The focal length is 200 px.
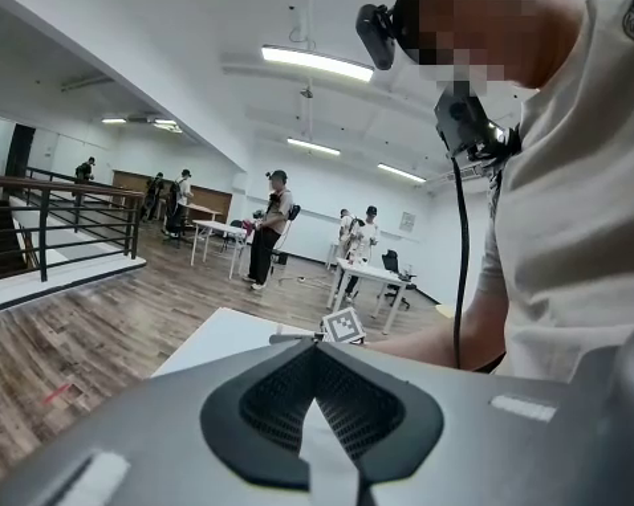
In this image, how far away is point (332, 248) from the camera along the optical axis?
5486 mm

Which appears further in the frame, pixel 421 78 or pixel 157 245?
pixel 157 245

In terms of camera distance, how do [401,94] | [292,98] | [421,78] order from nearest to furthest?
1. [421,78]
2. [401,94]
3. [292,98]

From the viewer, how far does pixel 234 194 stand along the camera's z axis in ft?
17.41

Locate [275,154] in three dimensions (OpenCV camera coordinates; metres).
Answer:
(-1.160, -2.757, 5.131)

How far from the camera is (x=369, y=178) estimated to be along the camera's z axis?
5.23 meters

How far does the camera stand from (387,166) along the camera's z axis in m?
4.25

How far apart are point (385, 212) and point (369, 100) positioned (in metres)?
3.20

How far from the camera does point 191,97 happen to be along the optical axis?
7.008ft

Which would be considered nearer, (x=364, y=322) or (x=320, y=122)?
(x=364, y=322)

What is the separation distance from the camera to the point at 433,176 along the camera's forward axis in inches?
172.00

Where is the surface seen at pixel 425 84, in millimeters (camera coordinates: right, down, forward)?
(1604, -2450, 2164)

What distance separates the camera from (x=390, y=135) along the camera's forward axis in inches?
148.02

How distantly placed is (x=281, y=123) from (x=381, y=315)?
458.2 cm

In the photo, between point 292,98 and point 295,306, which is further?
point 292,98

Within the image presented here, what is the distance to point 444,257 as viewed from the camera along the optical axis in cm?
451.3

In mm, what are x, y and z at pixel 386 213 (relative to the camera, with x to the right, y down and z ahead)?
(1955, -1089, 5381)

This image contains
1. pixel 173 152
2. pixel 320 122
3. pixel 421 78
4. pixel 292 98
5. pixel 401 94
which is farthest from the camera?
pixel 173 152

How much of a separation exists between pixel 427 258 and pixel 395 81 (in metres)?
4.38

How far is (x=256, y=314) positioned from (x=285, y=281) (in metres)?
1.46

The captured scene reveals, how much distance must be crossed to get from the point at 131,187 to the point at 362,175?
23.787 feet

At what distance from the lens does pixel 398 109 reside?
105.92 inches

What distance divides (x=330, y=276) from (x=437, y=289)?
2.67m
